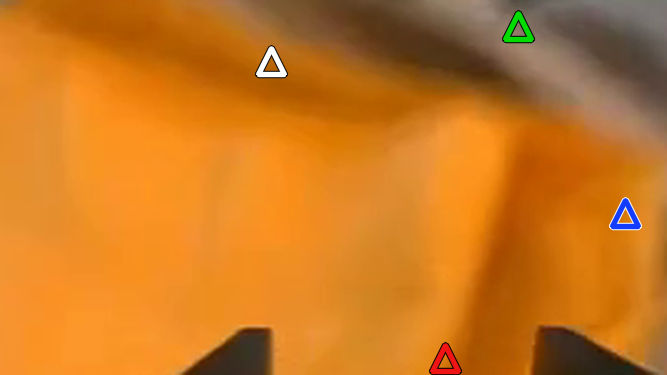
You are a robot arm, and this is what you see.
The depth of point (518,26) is 10.3 inches.
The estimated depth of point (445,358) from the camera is 6.9 inches.
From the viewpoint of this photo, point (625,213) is 7.2 inches away.
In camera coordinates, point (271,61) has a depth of 9.4 inches.
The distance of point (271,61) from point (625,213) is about 4.3 inches.
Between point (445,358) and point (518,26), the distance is 5.1 inches.
